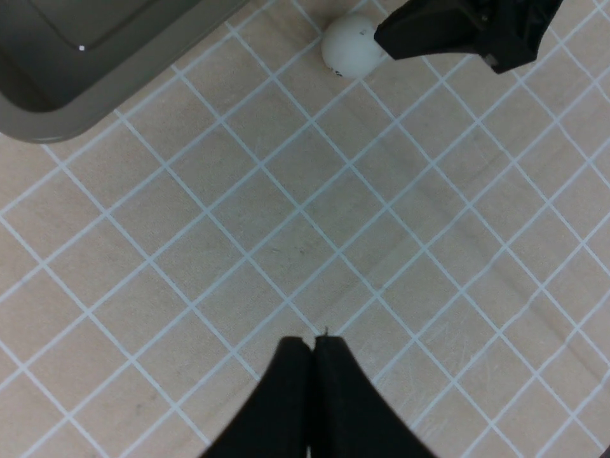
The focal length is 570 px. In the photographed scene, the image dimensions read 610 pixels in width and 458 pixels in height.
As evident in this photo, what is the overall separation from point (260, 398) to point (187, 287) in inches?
11.11

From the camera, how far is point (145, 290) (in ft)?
1.171

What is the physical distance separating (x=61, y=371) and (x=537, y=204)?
0.340 metres

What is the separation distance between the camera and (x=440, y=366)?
0.391 m

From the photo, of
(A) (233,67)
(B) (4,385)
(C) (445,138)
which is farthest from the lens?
(C) (445,138)

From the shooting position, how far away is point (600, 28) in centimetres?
44.9

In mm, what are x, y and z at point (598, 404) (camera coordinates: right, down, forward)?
(209, 126, 413)

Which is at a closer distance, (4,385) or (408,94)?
(4,385)

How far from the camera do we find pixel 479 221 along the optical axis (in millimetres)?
409

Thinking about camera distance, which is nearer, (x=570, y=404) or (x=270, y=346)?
(x=270, y=346)

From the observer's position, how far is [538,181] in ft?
1.387

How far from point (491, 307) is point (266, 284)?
0.160 metres

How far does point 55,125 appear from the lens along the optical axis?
0.896ft

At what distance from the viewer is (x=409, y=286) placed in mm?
393

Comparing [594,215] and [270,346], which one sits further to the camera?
[594,215]

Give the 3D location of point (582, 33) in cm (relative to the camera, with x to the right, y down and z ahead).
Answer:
(21.2, -15.0, 44.6)

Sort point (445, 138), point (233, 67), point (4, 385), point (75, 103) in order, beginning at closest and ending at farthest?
point (75, 103) → point (4, 385) → point (233, 67) → point (445, 138)

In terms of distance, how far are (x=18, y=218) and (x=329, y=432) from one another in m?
0.319

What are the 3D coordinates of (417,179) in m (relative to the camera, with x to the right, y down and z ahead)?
(0.079, -0.035, 0.403)

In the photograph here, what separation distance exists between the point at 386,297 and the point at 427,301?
0.096ft

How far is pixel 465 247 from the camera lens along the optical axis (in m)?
0.405

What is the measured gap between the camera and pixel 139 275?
35.7cm
